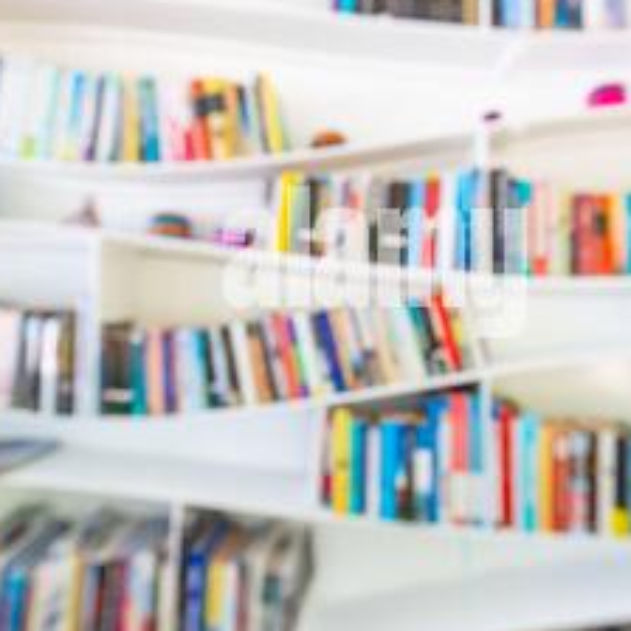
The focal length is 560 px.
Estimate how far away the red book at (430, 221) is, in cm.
98.1
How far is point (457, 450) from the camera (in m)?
1.062
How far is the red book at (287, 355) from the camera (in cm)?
107.2
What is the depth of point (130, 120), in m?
1.098
